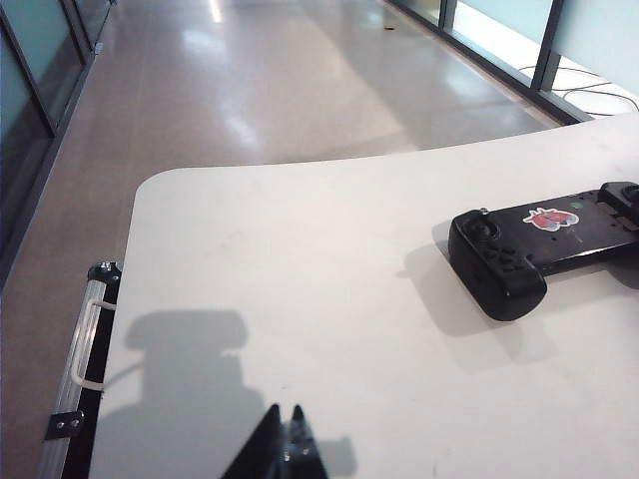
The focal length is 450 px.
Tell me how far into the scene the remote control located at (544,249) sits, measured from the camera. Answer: About 0.400 metres.
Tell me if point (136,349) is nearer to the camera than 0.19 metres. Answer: no
